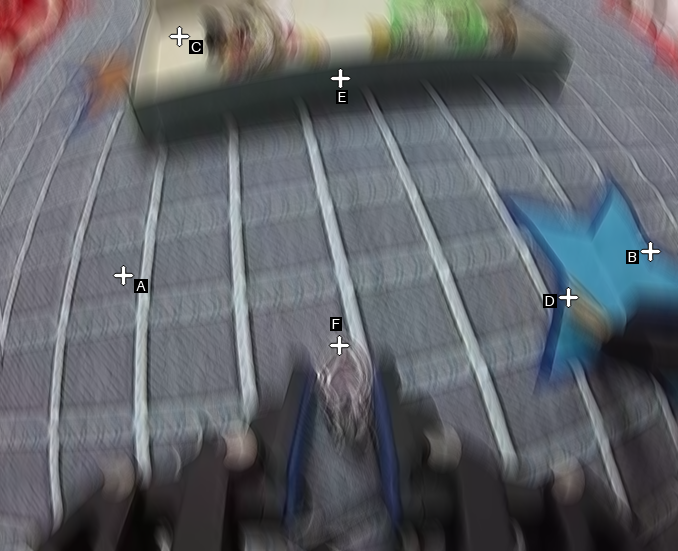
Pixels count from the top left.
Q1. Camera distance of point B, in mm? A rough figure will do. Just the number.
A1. 164

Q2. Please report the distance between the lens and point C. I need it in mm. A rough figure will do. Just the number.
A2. 273

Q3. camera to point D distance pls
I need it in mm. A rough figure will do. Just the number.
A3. 149

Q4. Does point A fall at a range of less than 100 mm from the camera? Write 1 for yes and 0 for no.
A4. 0

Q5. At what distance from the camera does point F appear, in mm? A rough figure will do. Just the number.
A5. 135

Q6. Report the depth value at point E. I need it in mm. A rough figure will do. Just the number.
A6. 196

